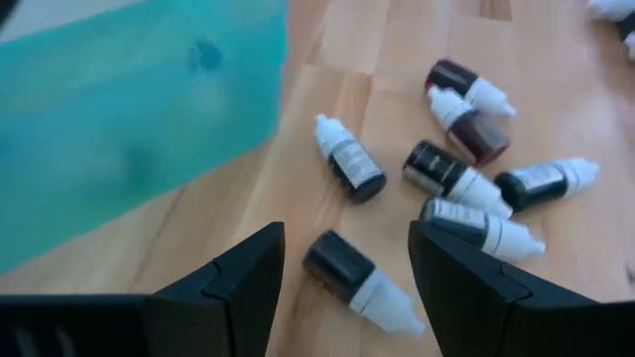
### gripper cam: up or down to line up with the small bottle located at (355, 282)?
Down.

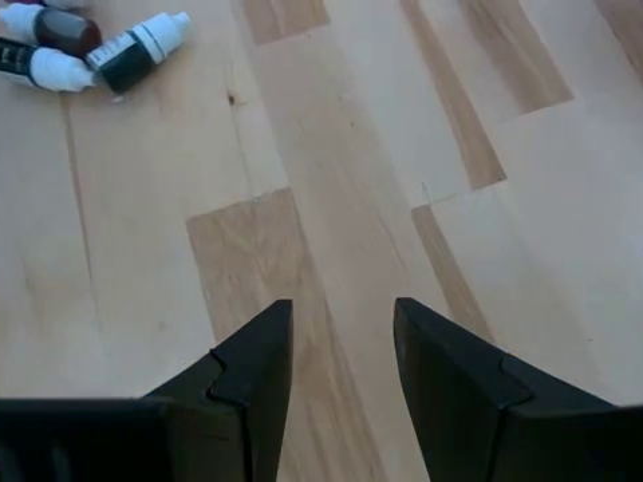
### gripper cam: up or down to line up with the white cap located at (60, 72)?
Up.

